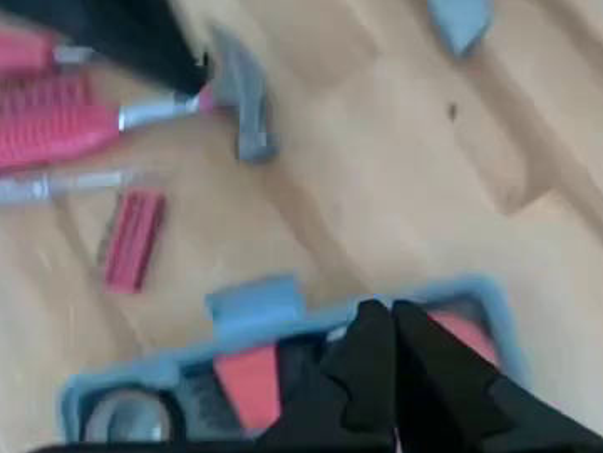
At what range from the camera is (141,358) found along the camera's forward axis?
270mm

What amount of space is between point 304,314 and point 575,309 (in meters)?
0.12

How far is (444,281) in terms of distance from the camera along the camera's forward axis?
250 millimetres

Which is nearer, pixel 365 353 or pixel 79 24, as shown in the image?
pixel 365 353

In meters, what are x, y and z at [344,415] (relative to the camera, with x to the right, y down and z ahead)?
(0.005, 0.022, 0.062)

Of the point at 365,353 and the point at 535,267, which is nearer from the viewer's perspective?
the point at 365,353

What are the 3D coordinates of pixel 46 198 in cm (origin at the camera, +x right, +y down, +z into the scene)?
(-13.2, -1.4, 29.3)

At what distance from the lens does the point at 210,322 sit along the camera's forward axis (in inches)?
10.51

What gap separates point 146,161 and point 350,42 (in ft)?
0.40

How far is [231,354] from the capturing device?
245mm

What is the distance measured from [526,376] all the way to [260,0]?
0.750 feet

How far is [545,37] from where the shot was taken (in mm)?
260

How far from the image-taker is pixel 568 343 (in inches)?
9.28

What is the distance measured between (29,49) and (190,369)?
0.18m

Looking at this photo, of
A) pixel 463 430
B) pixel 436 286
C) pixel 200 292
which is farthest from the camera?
pixel 200 292

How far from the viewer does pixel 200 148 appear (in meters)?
0.28

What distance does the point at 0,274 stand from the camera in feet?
0.95

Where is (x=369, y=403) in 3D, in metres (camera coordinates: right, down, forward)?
(0.008, 0.022, 0.066)

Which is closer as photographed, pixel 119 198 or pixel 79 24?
pixel 79 24

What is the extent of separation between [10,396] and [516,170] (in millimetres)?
273

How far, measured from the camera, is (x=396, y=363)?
79 millimetres

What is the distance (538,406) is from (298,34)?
252mm

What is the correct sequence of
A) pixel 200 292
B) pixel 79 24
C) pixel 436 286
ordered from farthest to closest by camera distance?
pixel 200 292, pixel 436 286, pixel 79 24
